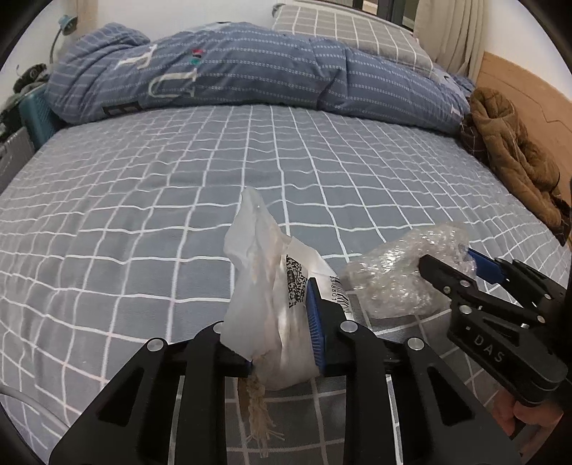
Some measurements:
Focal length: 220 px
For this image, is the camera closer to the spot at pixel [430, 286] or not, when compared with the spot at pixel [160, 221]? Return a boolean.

True

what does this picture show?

a black gripper is reaching over a bed with a grey checked cover, with some crumpled plastic packaging near its jaws.

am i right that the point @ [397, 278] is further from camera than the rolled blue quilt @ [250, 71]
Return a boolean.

False

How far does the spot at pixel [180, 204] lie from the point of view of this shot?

22.2 centimeters.

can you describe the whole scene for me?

it's a bed covered in a grey fabric with a white grid pattern, with a blue bedding roll and a pale checked pillow at the far end. a brown piece of cloth is bunched up on the right side. in front, a black gripper is held over the bed next to some crumpled white and see-through plastic, and part of a hand shows at the lower right.

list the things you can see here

a black gripper, crumpled white and clear plastic, a checked bed cover, a rolled blue quilt, a checked pillow, a bunched brown cloth and part of a hand.

